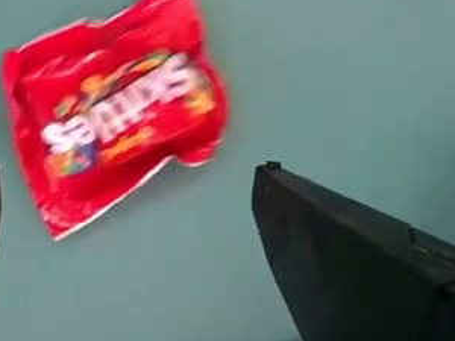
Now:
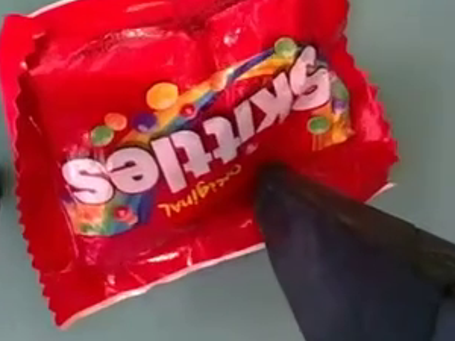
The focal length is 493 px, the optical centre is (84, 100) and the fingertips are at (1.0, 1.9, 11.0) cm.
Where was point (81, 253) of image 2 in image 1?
[60, 189]
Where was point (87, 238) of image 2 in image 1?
[62, 178]
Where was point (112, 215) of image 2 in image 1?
[74, 160]
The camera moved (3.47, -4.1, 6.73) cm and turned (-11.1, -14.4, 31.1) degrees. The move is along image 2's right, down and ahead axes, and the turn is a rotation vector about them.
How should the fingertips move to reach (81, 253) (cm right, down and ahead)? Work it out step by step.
Same point in image 1: (60, 189)
Lens distortion: small
With the camera's turn undone = (60, 189) rotated by (11.1, 14.4, -31.1) degrees = (204, 64)
Parallax in y = 64 - 253 = -189 px
Pixels from centre = 64 - 100 = -36 px
Depth = (focal length × move down - pixels from centre × move ahead) / parallax = (493 × (-4.1) - (-36) × 6.73) / (-189) = (-2021.3 - (-242.28)) / (-189) = -1779.02 / (-189) = 9.4 cm
Right of the camera = (x - centre x) × depth / focal length = (81 - 84) × 9.4 / 493 = -0.1 cm
Down from the camera = (y - centre y) × depth / focal length = (253 - 100) × 9.4 / 493 = 2.9 cm
Offset = (right, down, depth) - fingertips = (-0.1, 2.9, 9.4) - (1.0, 1.9, 11.0) = (-1.1, 1.0, -1.6) cm
Between the fingers? yes
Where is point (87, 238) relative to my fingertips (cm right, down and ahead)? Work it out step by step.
Same point in image 1: (62, 178)
Lens distortion: small
With the camera's turn undone = (62, 178) rotated by (11.1, 14.4, -31.1) degrees = (200, 53)
Parallax in y = 53 - 238 = -185 px
Pixels from centre = 53 - 100 = -47 px
Depth = (focal length × move down - pixels from centre × move ahead) / parallax = (493 × (-4.1) - (-47) × 6.73) / (-185) = (-2021.3 - (-316.31)) / (-185) = -1704.99 / (-185) = 9.2 cm
Right of the camera = (x - centre x) × depth / focal length = (87 - 84) × 9.2 / 493 = 0.1 cm
Down from the camera = (y - centre y) × depth / focal length = (238 - 100) × 9.2 / 493 = 2.6 cm
Offset = (right, down, depth) - fingertips = (0.1, 2.6, 9.2) - (1.0, 1.9, 11.0) = (-0.9, 0.7, -1.8) cm
Between the fingers? yes
